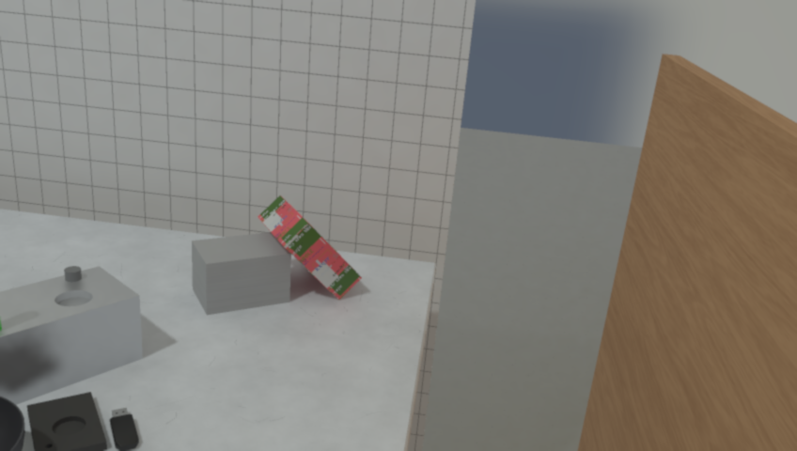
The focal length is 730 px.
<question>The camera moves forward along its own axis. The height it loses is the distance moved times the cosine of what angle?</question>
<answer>69 deg</answer>
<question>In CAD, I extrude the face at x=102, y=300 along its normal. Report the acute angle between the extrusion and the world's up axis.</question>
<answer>1 deg</answer>
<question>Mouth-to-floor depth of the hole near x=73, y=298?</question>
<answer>0.007 metres</answer>
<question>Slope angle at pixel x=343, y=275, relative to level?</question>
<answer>90 deg</answer>
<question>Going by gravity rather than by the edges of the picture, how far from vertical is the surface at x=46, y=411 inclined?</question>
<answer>90 deg</answer>
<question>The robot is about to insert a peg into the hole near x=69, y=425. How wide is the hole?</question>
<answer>0.025 metres</answer>
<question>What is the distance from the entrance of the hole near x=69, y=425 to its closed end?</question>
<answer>0.005 metres</answer>
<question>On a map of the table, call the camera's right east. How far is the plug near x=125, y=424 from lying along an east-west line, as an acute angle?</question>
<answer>63 deg</answer>
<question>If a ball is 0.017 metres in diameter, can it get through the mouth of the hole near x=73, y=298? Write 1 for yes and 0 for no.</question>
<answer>1</answer>
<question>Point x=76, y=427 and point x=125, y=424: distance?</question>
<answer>0.039 metres</answer>
